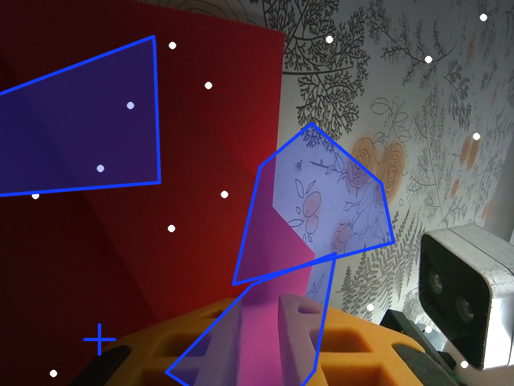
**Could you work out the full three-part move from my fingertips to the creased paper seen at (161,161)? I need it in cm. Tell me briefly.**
2.4 cm left, 4.6 cm up and 0.2 cm forward, gripper frame.

